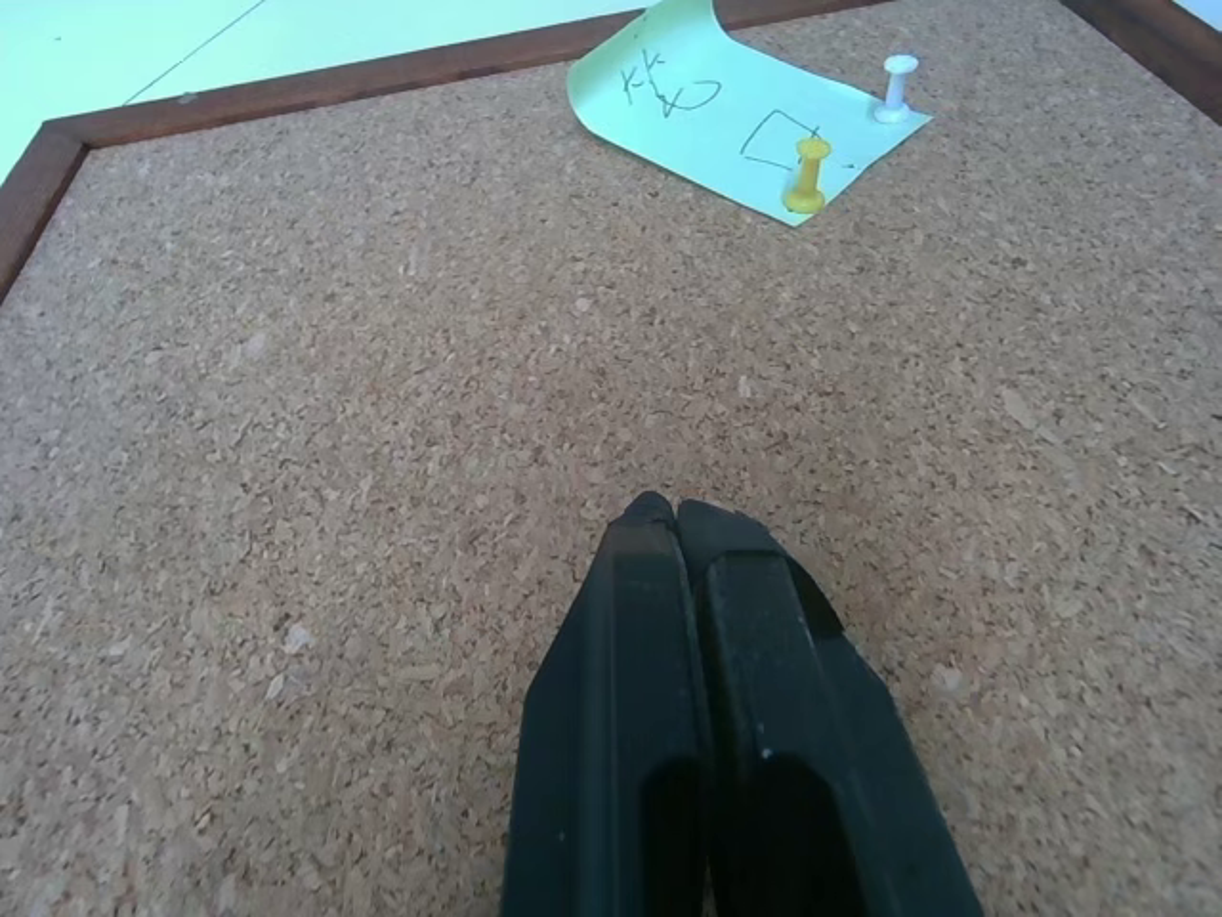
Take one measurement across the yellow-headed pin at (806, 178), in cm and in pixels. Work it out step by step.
Actual size ≈ 1.4 cm
Edge pixels: (802, 212), (811, 136)
Size in the image = √((811 - 802)² + (212 - 136)²) = 77 px
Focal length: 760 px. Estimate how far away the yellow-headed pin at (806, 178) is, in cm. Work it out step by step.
Depth = focal length × actual size / size in the image = 760 × 1.4 / 77 = 13.8 cm
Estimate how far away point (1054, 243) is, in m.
0.135
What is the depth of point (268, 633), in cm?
10.6
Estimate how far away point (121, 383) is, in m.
0.143
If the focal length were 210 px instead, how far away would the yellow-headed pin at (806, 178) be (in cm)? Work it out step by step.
Depth = focal length × actual size / size in the image = 210 × 1.4 / 77 = 3.8 cm
